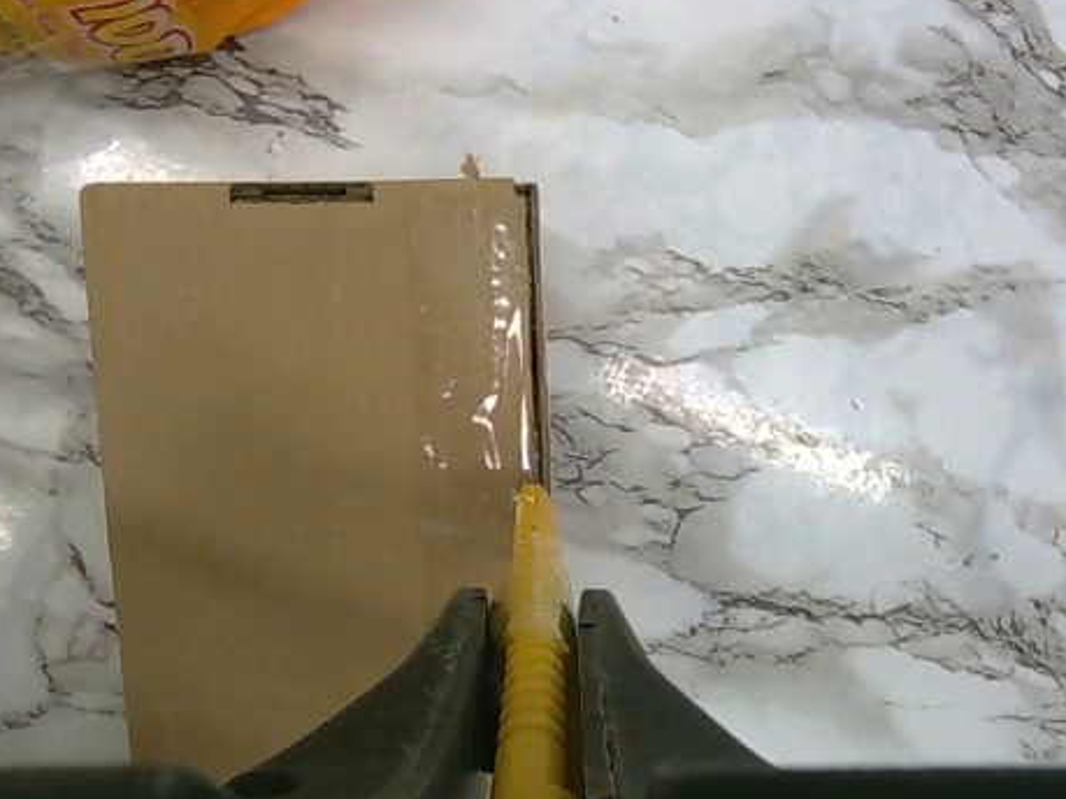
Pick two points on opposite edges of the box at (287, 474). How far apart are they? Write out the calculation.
Physical span ~ 9.5 cm
Edges: (105, 484), (543, 461)
Apparent span = sqrt((543 - 105)**2 + (484 - 461)**2) = 439 px
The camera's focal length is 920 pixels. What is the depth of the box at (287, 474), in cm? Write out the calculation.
Distance from the camera = focal length * physical span / apparent span = 920 * 9.5 / 439 = 19.9 cm
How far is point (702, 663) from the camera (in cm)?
27.1
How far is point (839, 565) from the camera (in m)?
0.270
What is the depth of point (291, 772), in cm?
7.8
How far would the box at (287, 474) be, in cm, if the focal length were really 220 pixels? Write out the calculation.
Distance from the camera = focal length * physical span / apparent span = 220 * 9.5 / 439 = 4.8 cm
